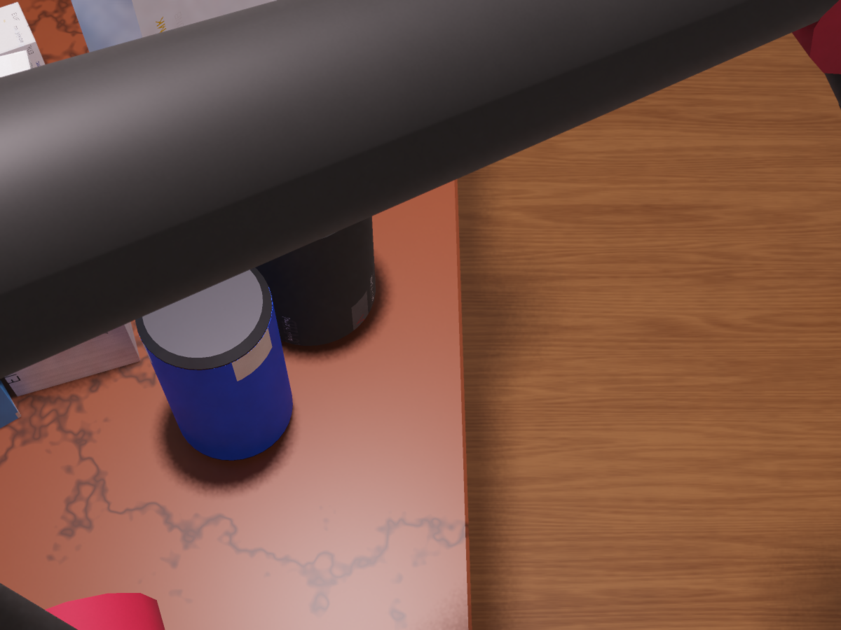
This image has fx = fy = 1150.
**Less than 30 in between the lens and the can at pixel (222, 367)? Yes or no?**
yes

**Less than 20 in between the lens and pixel (188, 97)? Yes or no?**
yes

**Less than 5 in between the lens and pixel (571, 1)? Yes or no?**
no

**Less than 28 in between the lens and pixel (778, 489)? Yes or no?**
no

**Less than 50 in between the lens and pixel (244, 279)? Yes or no?**
yes

**Less than 16 in between the lens and pixel (19, 110)? Yes or no?**
yes

**Along the viewing direction, how far away is pixel (187, 12) (inches)?**
20.2

**Would pixel (111, 322) be more than 4.4 in from the camera in this shot? Yes or no?**
yes

